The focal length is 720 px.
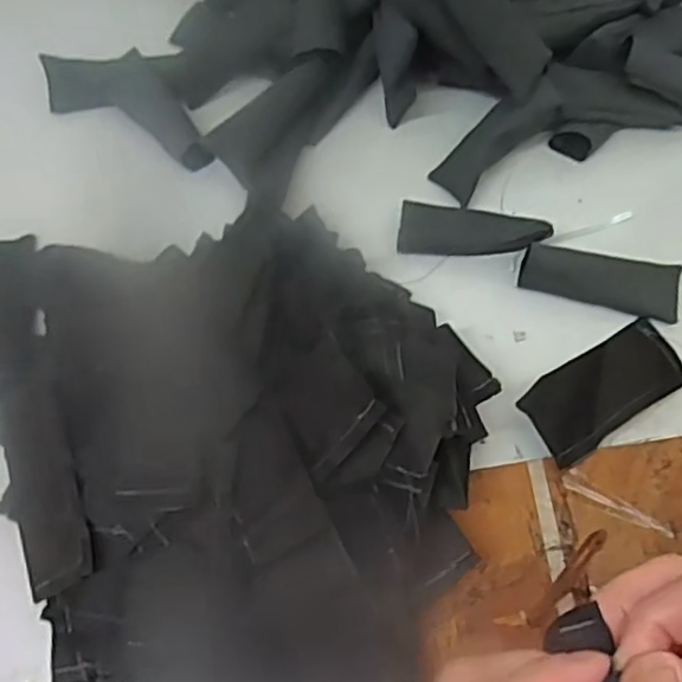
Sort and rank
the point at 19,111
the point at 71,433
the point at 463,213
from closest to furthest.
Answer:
the point at 71,433 → the point at 463,213 → the point at 19,111

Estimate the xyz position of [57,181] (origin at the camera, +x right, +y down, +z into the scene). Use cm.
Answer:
(-20.6, -11.6, 57.2)

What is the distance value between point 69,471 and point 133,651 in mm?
106

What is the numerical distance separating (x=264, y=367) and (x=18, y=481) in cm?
16.7

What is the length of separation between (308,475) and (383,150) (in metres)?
0.265

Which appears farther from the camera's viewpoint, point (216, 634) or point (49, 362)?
point (49, 362)

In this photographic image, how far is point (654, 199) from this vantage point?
0.493m

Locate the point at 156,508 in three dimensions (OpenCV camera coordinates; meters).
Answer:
(-0.098, 0.092, 0.405)

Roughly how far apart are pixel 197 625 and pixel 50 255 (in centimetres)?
26.2

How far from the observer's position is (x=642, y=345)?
0.447 metres

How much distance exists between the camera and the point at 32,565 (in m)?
0.434

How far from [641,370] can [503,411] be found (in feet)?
0.302

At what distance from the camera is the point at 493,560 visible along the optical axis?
15.60 inches

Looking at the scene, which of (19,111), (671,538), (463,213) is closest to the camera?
(671,538)

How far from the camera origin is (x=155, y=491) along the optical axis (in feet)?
1.336

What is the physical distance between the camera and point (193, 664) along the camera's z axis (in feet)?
1.276

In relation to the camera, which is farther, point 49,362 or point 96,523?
point 49,362

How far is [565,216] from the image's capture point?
1.637 feet

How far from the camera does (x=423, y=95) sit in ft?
1.806

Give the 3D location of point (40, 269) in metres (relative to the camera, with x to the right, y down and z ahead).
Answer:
(-0.192, -0.045, 0.502)

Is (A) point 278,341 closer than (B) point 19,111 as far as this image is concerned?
Yes

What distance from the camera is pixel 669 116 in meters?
0.497

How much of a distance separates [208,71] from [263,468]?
13.68 inches
